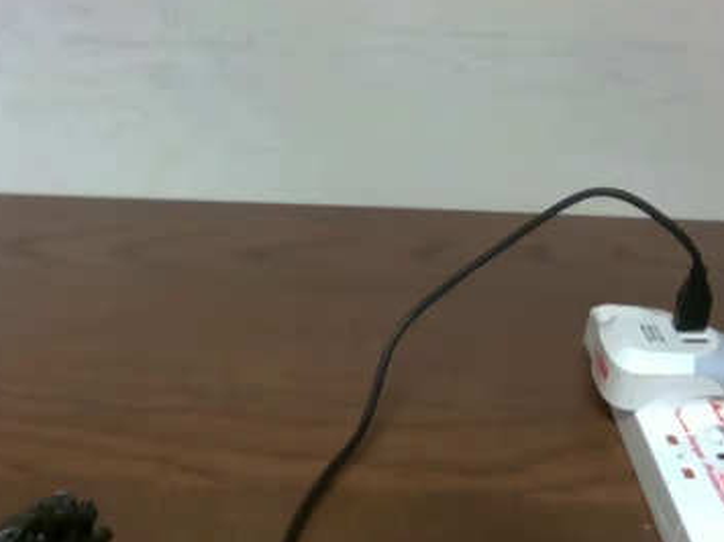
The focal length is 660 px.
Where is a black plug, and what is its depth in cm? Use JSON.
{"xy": [692, 306], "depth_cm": 33.6}
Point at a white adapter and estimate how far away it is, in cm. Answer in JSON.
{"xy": [665, 371], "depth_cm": 32.9}
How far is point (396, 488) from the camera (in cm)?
32.2
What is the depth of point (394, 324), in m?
0.45
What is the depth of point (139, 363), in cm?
40.2
